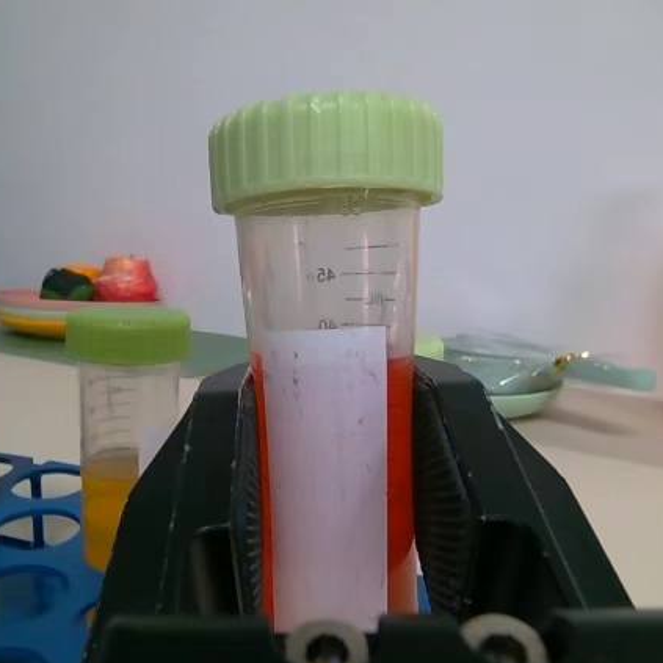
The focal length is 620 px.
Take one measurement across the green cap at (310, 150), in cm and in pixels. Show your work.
Actual size ≈ 3.0 cm
Edge pixels: (210, 155), (442, 145)
Size in the image = √((442 - 210)² + (155 - 145)²) = 232 px
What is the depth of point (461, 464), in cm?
7.0
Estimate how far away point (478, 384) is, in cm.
8.4
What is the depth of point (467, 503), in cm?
6.6
